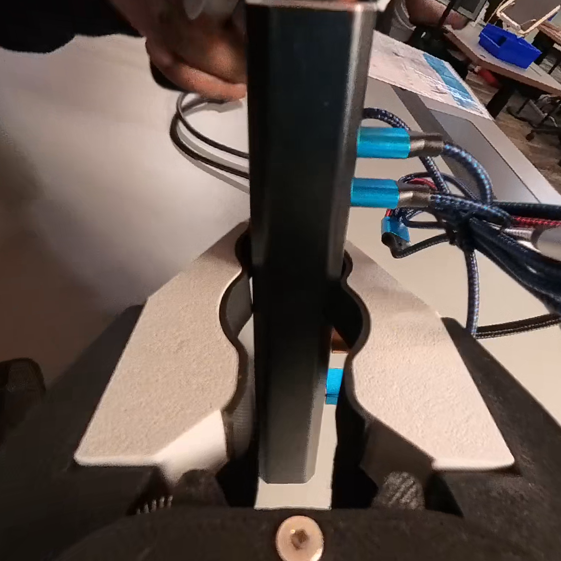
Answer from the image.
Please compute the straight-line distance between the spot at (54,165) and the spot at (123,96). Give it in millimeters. 107 mm
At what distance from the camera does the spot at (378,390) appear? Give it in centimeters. 7.6 cm
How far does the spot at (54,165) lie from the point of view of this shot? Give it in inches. 10.0 in
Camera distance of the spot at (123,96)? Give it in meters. 0.325 m
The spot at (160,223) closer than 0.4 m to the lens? yes
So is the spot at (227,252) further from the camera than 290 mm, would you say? no
